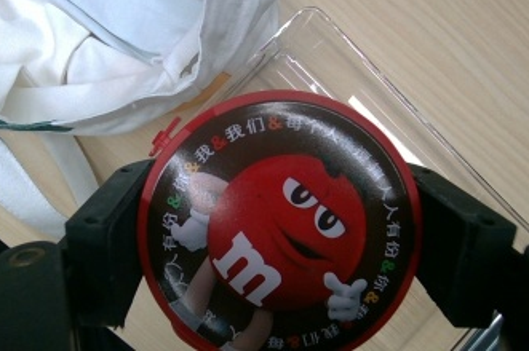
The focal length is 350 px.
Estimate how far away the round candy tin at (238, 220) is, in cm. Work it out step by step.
Real span ~ 5.6 cm
Opposite edges: (139, 220), (419, 220)
Span in pixels = 419 - 139 = 280 px
Depth = focal length * real span / span in pixels = 350 * 5.6 / 280 = 7.0 cm
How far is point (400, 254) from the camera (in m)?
0.070
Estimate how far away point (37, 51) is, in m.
0.257
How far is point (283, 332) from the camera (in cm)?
7.0
